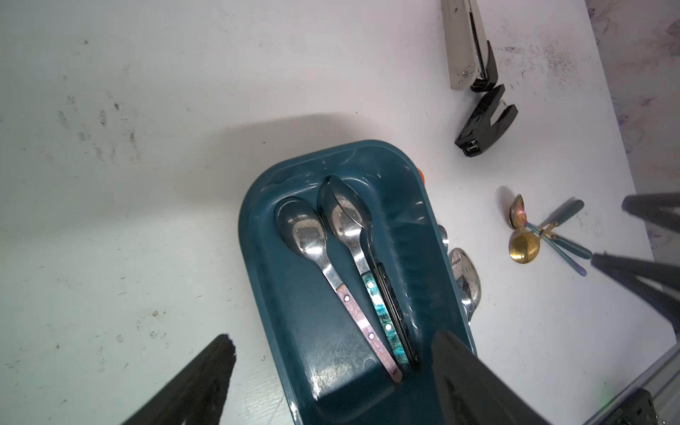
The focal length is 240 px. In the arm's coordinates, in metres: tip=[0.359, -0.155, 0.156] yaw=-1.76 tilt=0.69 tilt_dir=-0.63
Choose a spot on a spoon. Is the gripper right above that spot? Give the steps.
Spoon: at (298, 222)
Where the gripper would land: (287, 288)
Error right in the picture ≈ 0.007 m
Error up in the picture ≈ 0.058 m
Picture right, in the arm's axes = (cos(yaw), sin(yaw)) = (cos(-1.76), sin(-1.76)) = (-0.188, -0.982)
Picture up, in the arm's axes = (-sin(yaw), cos(yaw)) = (0.982, -0.188)
Move = error right × picture right + error up × picture up = 0.007 × (-0.188, -0.982) + 0.058 × (0.982, -0.188) = (0.056, -0.018) m
Goal = tip + move = (0.359, -0.155) + (0.056, -0.018) = (0.415, -0.173) m
Length of the move = √(0.056² + (-0.018)²) = 0.059 m
Lined up (within 0.02 m)? 0.059 ≥ 0.02, so no
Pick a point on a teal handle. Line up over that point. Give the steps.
Teal handle: at (369, 281)
Where the gripper would land: (287, 288)
Error right in the picture ≈ 0.083 m
Error up in the picture ≈ 0.004 m
Picture right, in the arm's axes = (cos(yaw), sin(yaw)) = (cos(-1.76), sin(-1.76)) = (-0.188, -0.982)
Picture up, in the arm's axes = (-sin(yaw), cos(yaw)) = (0.982, -0.188)
Move = error right × picture right + error up × picture up = 0.083 × (-0.188, -0.982) + 0.004 × (0.982, -0.188) = (-0.012, -0.082) m
Goal = tip + move = (0.359, -0.155) + (-0.012, -0.082) = (0.347, -0.237) m
Length of the move = √((-0.012)² + (-0.082)²) = 0.083 m
Lined up already (within 0.02 m)? 0.083 ≥ 0.02, so no
